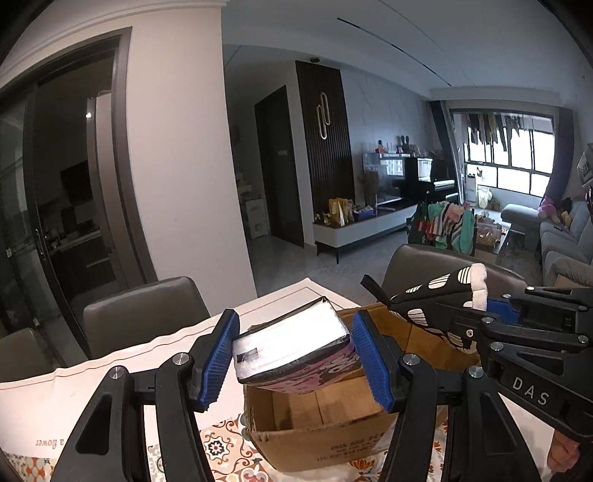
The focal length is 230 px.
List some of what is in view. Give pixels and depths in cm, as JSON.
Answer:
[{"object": "pack", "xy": [290, 345], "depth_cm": 9.0}, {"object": "cardboard box", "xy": [321, 414], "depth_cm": 26.4}]

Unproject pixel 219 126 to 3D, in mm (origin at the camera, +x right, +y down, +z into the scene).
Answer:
(-439, -663, 1187)

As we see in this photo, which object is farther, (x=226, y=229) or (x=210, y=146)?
(x=226, y=229)

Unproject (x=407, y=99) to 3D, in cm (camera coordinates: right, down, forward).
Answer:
(190.6, -248.8, 318.6)

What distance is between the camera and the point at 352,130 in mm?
2710

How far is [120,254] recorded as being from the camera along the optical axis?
1.169m

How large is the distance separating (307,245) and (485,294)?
2.872 metres

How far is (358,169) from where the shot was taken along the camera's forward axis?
2.878 metres

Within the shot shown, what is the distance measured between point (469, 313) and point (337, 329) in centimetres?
8.7

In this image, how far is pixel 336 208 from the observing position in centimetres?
244.5

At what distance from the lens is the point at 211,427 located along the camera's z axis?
9.97 inches

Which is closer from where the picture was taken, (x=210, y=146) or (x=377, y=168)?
(x=210, y=146)

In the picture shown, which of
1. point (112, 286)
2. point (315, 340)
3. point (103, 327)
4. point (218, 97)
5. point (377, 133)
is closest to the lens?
point (315, 340)

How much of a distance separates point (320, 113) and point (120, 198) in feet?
7.148

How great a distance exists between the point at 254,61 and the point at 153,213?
209.9 centimetres

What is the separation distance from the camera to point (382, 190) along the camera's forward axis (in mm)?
3081

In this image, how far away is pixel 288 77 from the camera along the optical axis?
2.269 m

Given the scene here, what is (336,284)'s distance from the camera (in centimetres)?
210.1
